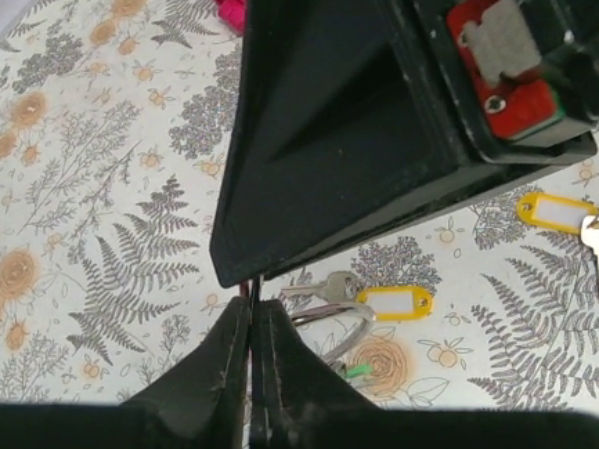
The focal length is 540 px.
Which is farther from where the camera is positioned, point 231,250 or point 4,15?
point 4,15

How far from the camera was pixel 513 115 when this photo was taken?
75 millimetres

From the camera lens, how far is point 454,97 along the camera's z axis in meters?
0.078

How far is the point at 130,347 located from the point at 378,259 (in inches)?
7.57

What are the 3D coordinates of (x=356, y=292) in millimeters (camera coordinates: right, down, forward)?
(38, 46, 365)

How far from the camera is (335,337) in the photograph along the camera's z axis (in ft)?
1.173

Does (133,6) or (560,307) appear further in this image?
(133,6)

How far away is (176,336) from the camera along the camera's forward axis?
1.261 feet

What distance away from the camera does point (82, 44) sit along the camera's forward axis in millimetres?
527

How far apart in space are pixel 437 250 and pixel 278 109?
10.61 inches

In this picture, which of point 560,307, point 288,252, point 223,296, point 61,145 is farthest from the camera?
point 61,145

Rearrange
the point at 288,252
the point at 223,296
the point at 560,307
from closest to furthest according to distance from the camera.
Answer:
the point at 288,252, the point at 560,307, the point at 223,296

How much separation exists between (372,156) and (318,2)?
0.032m

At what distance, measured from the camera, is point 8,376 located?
1.331 feet

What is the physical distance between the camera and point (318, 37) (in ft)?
0.346

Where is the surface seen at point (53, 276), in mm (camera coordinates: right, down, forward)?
(-204, 44, 431)

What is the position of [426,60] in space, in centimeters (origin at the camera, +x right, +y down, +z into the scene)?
(1.8, -2.4, 7.9)

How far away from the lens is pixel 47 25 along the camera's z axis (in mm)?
552

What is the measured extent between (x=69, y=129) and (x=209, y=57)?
146 mm

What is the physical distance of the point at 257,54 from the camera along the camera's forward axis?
0.115 m

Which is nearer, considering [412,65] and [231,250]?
[412,65]

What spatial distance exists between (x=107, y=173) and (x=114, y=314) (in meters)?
0.128

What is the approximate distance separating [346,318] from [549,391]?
127 mm
